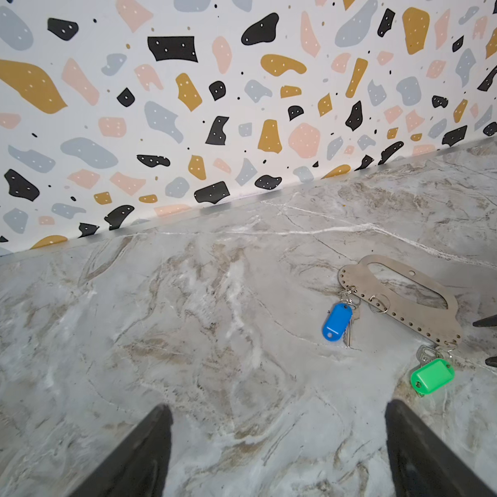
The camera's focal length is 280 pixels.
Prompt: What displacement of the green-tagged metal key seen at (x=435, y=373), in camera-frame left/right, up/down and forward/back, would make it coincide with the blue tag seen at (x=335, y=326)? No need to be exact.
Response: 9 cm left, 4 cm up, 4 cm forward

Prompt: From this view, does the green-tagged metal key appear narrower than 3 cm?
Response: no

